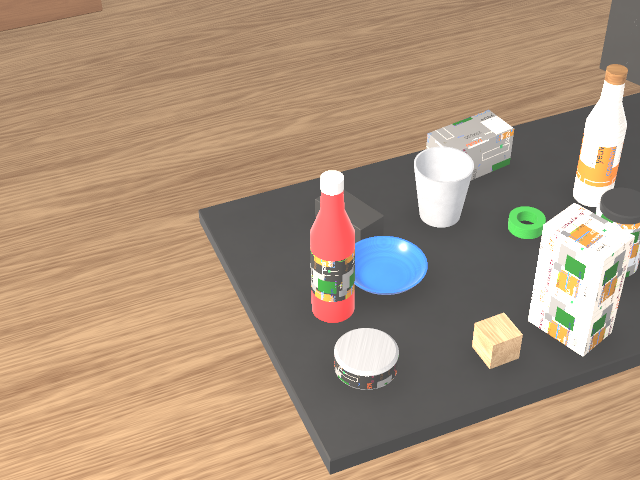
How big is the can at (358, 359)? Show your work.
Actual size: about 8.3 cm
Edges: (334, 359), (398, 359)
Apparent size = 398 - 334 = 64 px
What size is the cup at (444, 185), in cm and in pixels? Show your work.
Actual size: about 12.1 cm
Edges: (444, 147), (444, 226)
Apparent size = 226 - 147 = 79 px
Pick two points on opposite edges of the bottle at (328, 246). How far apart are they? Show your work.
Actual size: about 5.8 cm
Edges: (310, 246), (354, 246)
Apparent size = 354 - 310 = 44 px
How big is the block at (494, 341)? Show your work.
Actual size: about 6.6 cm
Edges: (474, 349), (519, 332)
Apparent size = sqrt((519 - 474)^2 + (349 - 332)^2) = 48 px
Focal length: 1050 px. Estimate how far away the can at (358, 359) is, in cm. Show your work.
Distance from the camera = focal length * actual size / apparent size = 1050 * 8.3 / 64 = 136.2 cm
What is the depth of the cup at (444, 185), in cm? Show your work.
Distance from the camera = focal length * actual size / apparent size = 1050 * 12.1 / 79 = 160.8 cm
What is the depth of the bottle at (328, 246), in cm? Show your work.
Distance from the camera = focal length * actual size / apparent size = 1050 * 5.8 / 44 = 138.4 cm
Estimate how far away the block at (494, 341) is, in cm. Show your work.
Distance from the camera = focal length * actual size / apparent size = 1050 * 6.6 / 48 = 144.4 cm
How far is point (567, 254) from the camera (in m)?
1.33
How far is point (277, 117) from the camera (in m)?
2.95
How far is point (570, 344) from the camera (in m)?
1.41
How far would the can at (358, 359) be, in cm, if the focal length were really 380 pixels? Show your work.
Distance from the camera = focal length * actual size / apparent size = 380 * 8.3 / 64 = 49.3 cm
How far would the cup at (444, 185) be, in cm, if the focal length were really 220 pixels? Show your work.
Distance from the camera = focal length * actual size / apparent size = 220 * 12.1 / 79 = 33.7 cm
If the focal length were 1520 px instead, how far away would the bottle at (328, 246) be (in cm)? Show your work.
Distance from the camera = focal length * actual size / apparent size = 1520 * 5.8 / 44 = 200.4 cm
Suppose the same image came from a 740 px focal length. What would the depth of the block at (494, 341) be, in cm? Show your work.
Distance from the camera = focal length * actual size / apparent size = 740 * 6.6 / 48 = 101.8 cm
